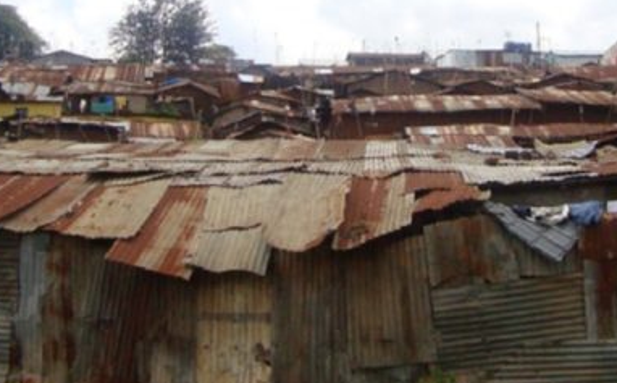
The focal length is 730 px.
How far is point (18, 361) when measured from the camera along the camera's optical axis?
10032 millimetres

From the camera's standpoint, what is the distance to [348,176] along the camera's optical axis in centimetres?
1010

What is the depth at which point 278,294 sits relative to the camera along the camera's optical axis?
358 inches

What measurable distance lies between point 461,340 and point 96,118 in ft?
81.6

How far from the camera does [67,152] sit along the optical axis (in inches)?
575

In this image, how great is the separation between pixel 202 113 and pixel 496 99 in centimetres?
1307

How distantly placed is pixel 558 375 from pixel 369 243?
273cm

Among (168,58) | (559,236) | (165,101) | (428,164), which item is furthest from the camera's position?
(168,58)

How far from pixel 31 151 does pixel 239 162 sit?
5306mm

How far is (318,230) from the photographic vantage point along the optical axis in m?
8.48

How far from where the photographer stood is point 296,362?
9.02 metres

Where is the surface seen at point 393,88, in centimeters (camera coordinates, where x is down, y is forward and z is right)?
(-466, 3260, 383)

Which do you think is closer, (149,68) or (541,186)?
(541,186)

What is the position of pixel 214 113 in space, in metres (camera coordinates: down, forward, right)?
(-3.46, 32.69, -4.14)

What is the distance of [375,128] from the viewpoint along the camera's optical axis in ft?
91.2

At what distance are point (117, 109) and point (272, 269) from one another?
81.9 ft

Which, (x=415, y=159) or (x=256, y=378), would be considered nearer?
(x=256, y=378)

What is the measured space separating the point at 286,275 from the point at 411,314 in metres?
1.57

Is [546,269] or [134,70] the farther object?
[134,70]

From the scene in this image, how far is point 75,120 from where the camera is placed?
93.5 ft

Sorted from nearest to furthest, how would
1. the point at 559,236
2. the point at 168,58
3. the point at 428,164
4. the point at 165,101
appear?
the point at 559,236
the point at 428,164
the point at 165,101
the point at 168,58

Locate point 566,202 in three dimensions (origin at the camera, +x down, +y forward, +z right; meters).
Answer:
(0.15, 9.68, 3.47)

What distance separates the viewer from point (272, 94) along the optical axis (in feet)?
108
